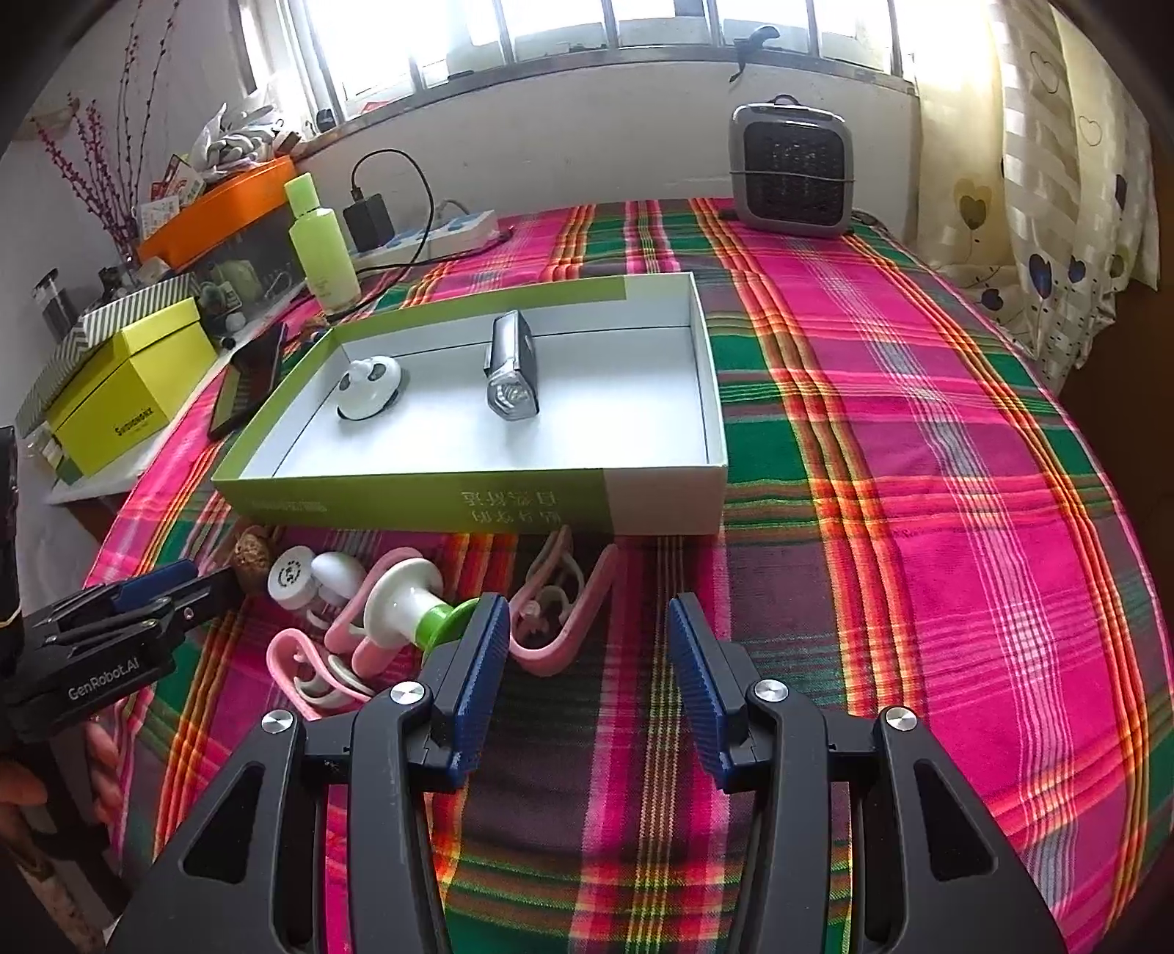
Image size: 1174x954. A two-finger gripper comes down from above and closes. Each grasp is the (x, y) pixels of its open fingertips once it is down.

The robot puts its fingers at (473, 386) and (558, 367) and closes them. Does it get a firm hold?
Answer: Yes

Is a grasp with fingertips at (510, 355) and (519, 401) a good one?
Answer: No

